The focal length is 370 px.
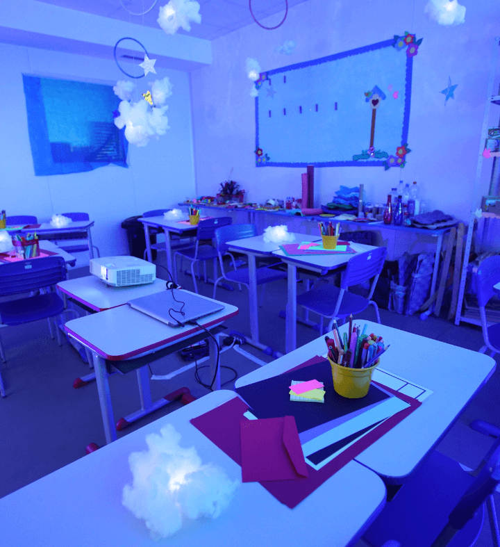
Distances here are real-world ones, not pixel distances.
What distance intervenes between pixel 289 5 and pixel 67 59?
112 inches

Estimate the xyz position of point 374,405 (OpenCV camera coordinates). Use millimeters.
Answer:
(309, 327, 926)

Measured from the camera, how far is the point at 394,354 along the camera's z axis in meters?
1.18

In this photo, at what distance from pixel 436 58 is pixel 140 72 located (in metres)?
4.04

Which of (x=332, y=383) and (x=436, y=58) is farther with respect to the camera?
(x=436, y=58)

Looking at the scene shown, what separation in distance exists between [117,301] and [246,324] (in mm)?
1669

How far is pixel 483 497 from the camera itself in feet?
2.12

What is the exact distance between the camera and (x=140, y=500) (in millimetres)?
648

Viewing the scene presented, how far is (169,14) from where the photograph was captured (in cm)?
185

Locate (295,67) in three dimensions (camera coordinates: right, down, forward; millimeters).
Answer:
(530, -2403, 4352)

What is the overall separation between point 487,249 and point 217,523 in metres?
3.45

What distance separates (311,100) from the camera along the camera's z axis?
4285 mm

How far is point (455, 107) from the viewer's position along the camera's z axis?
10.6 feet

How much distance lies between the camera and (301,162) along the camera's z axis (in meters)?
4.53

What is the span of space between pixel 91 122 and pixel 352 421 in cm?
540

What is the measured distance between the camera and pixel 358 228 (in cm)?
406

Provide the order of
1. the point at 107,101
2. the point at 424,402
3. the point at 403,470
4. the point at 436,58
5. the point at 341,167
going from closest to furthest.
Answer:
the point at 403,470 → the point at 424,402 → the point at 436,58 → the point at 341,167 → the point at 107,101

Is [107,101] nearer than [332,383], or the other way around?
[332,383]

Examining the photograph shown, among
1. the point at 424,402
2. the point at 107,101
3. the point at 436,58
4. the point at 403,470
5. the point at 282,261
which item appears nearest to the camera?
the point at 403,470

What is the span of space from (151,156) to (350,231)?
344 cm

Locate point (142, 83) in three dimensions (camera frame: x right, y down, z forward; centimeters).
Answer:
(-155, -273, 538)

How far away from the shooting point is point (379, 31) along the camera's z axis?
11.8 feet

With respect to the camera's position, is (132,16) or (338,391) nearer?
(338,391)
